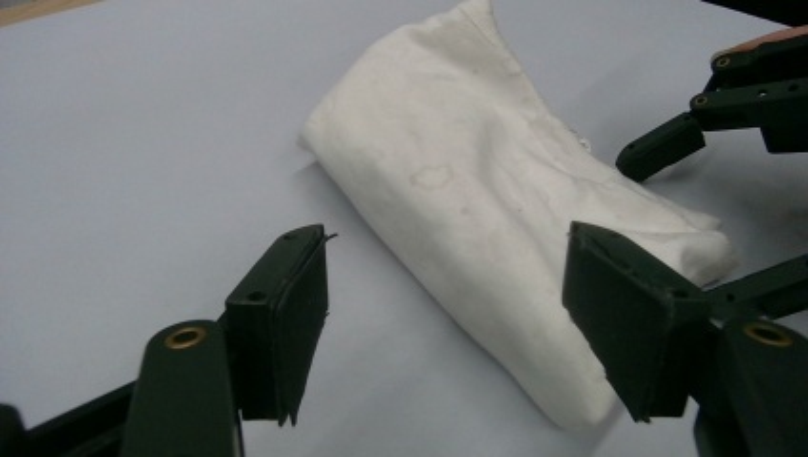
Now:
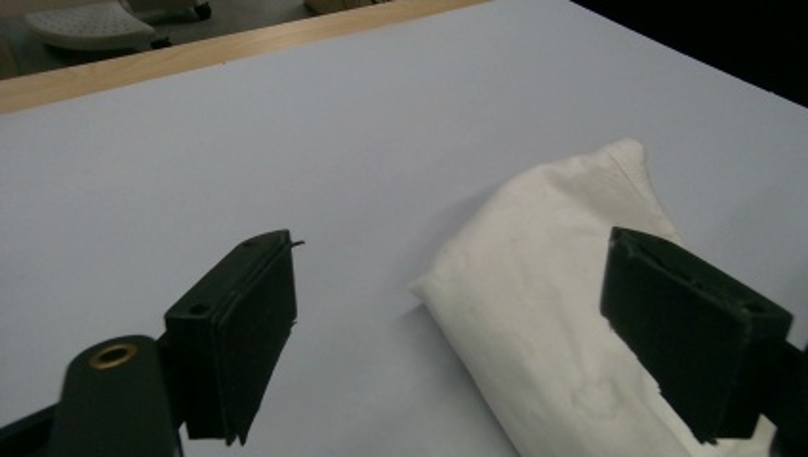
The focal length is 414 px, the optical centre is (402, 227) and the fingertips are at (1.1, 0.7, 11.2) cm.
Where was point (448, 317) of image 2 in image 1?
[335, 162]
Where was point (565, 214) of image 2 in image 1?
[427, 65]
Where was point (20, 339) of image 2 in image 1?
out of view
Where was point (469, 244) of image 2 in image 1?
[342, 92]
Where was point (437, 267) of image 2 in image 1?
[314, 115]
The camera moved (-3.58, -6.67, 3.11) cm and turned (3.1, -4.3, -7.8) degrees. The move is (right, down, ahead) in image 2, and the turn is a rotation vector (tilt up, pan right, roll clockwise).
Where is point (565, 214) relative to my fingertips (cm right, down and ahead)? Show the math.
In image 1: (427, 65)
Lens distortion: small
Corrected for the turn = (427, 65) rotated by (-3.1, 4.3, 7.8) degrees = (478, 96)
Disparity in y = 96 - 214 = -118 px
Pixels from centre = 96 - 227 = -131 px
Depth = (focal length × move down - pixels from centre × move ahead) / disparity = (414 × (-6.67) - (-131) × 3.11) / (-118) = (-2761.38 - (-407.41)) / (-118) = -2353.97 / (-118) = 19.9 cm
Right of the camera = (x - centre x) × depth / focal length = (565 - 402) × 19.9 / 414 = 7.8 cm
Down from the camera = (y - centre y) × depth / focal length = (214 - 227) × 19.9 / 414 = -0.6 cm
From the fingertips = (right, down, depth) - fingertips = (7.8, -0.6, 19.9) - (1.1, 0.7, 11.2) = (6.7, -1.3, 8.7) cm
If I closed now, would that point be between the fingertips? no
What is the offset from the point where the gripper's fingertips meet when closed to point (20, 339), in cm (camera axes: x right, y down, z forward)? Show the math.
In image 1: out of view, so can't triangulate
Depth ≈ 17.6 cm
Right of the camera ≈ -16.4 cm
Down from the camera ≈ 4.8 cm
From the fingertips = (right, down, depth) - fingertips = (-16.4, 4.8, 17.6) - (1.1, 0.7, 11.2) = (-17.5, 4.1, 6.4) cm
If I closed now, would that point be between the fingertips? no
